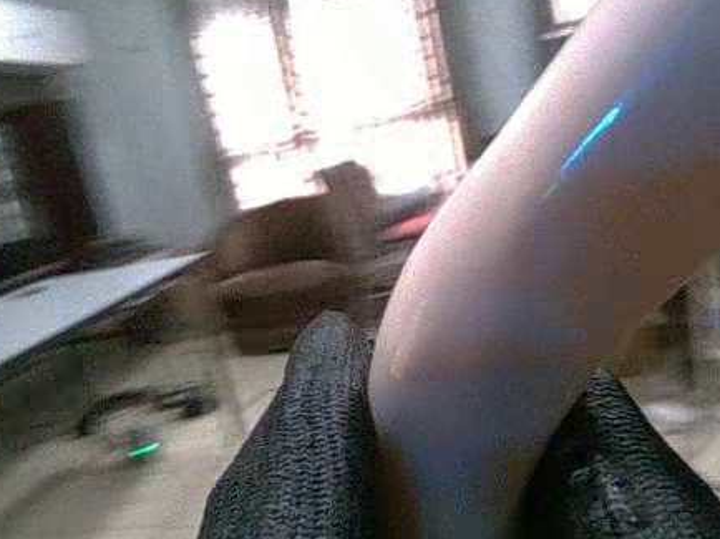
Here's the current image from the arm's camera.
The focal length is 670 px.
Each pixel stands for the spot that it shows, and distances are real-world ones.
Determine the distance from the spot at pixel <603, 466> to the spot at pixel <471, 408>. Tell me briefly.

Somewhere around 0.5 inches.

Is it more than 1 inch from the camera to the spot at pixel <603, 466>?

Yes

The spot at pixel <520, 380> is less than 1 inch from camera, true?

No

